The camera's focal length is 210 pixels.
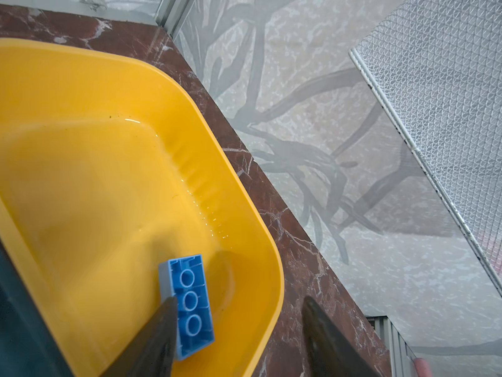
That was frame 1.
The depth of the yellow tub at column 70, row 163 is 167 millimeters.
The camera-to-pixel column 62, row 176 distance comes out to 160 millimeters.
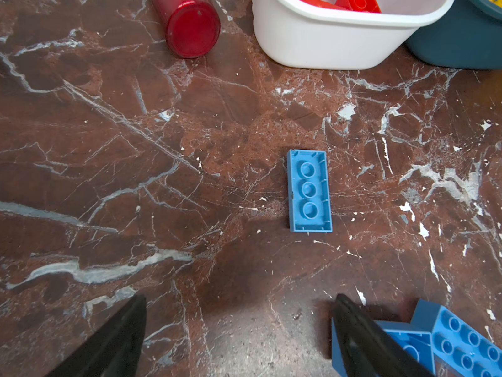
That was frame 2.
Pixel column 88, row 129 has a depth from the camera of 169 millimeters.
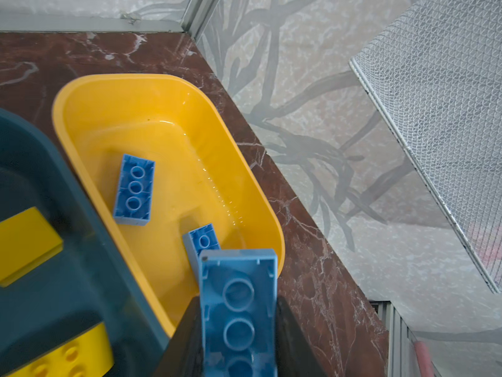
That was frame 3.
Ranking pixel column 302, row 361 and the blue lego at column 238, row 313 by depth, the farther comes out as the blue lego at column 238, row 313.
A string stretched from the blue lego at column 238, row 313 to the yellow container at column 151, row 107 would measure 247 millimeters.
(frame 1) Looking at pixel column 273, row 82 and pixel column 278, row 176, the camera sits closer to pixel column 273, row 82.
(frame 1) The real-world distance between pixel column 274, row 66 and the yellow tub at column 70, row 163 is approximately 323 millimeters.
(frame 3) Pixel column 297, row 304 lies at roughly 328 millimeters from the camera.
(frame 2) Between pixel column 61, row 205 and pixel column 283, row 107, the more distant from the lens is pixel column 283, row 107.
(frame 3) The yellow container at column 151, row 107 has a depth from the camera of 251 millimeters.
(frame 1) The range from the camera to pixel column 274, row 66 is 362 millimeters.
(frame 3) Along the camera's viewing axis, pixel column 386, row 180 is 403 millimeters out.
